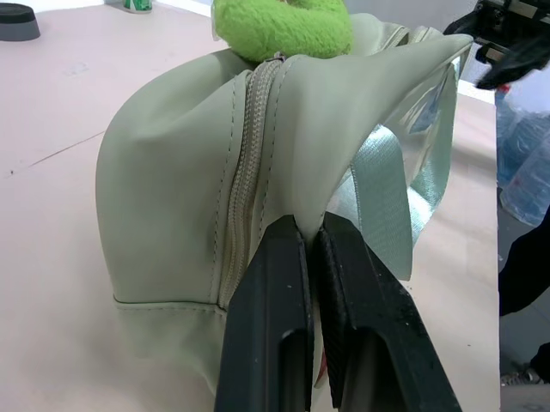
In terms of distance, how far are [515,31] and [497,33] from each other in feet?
0.053

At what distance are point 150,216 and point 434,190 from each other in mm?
155

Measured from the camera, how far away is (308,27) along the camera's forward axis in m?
0.121

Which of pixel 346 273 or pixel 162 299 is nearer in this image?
pixel 346 273

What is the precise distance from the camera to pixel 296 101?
0.093m

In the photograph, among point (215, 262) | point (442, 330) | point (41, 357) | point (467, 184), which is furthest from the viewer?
point (467, 184)

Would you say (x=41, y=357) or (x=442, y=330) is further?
(x=442, y=330)

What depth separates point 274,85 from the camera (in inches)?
3.83

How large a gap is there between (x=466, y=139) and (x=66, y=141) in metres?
0.482

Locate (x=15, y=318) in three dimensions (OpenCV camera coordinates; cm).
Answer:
(-14.6, 6.2, 18.5)

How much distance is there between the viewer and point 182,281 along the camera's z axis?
117mm

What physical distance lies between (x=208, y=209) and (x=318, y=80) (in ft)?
0.167

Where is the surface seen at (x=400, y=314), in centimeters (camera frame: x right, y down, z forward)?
(2.3, 2.0, 6.2)

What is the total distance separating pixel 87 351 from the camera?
178mm

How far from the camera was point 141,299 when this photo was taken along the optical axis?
12.0 centimetres

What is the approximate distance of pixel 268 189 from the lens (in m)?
0.102

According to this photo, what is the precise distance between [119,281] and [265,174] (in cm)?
6.4

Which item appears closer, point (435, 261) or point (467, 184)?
point (435, 261)

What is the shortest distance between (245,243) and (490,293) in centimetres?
23.0

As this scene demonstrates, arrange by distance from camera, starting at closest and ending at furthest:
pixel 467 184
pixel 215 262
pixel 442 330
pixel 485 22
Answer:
pixel 215 262
pixel 442 330
pixel 485 22
pixel 467 184

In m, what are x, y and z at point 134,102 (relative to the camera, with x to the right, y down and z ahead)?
(-0.045, -0.033, 0.105)

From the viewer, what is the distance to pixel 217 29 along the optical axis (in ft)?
0.395

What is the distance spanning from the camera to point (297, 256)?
71 millimetres
